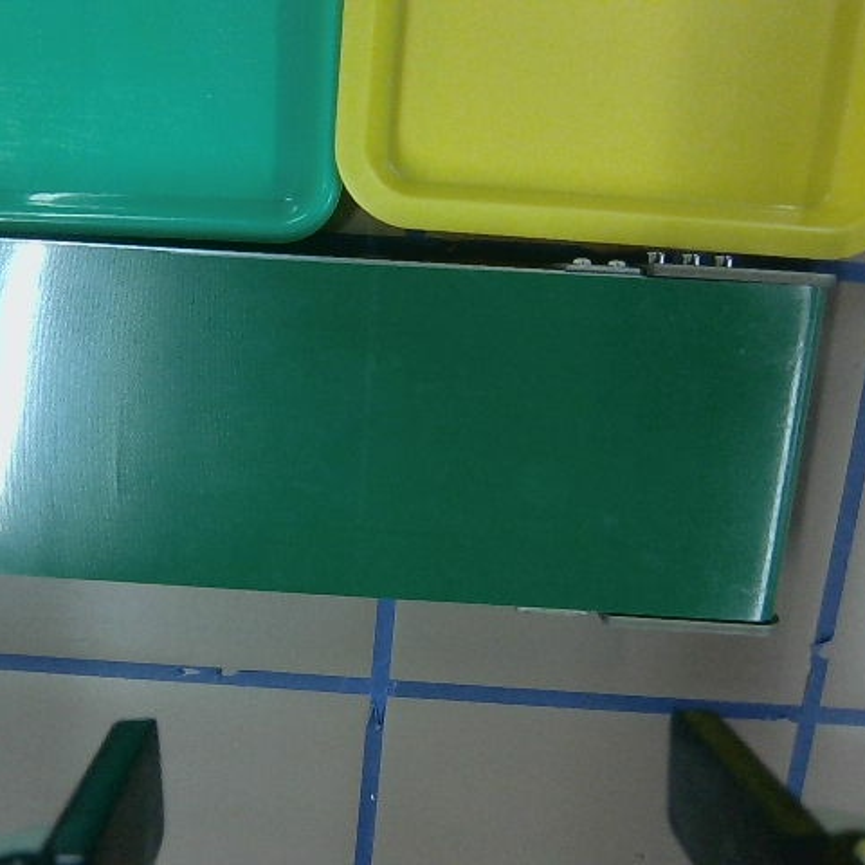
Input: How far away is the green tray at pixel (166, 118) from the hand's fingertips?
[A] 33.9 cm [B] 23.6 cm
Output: A
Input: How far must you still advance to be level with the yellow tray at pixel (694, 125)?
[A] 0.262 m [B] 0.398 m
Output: A
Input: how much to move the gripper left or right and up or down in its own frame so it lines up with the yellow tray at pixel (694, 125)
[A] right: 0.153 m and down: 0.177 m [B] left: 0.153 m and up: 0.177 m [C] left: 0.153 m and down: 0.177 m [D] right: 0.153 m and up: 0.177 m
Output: D
